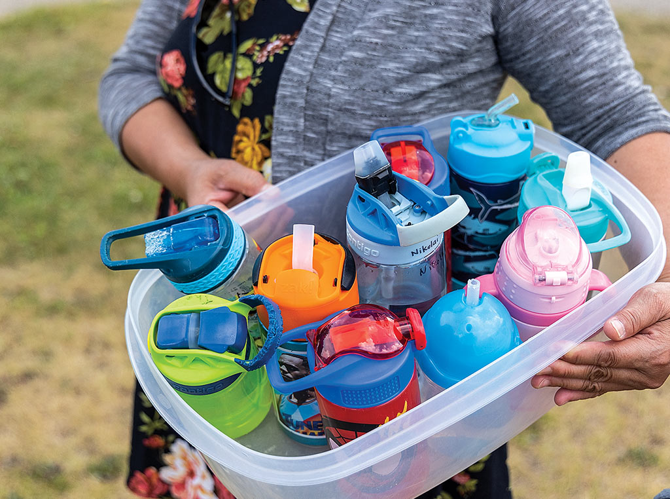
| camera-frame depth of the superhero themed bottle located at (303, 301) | 69.3 centimeters |
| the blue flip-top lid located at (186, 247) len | 11.3 centimeters |
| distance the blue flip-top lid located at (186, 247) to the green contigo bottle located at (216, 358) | 9.6 centimeters |
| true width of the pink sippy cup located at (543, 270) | 8.0 centimeters |
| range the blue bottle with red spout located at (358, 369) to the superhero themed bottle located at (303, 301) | 7.3 centimeters |
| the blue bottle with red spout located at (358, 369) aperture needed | 8.7 centimeters |
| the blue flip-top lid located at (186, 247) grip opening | 6.4 centimeters |
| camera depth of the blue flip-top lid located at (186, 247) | 71.6 centimeters |
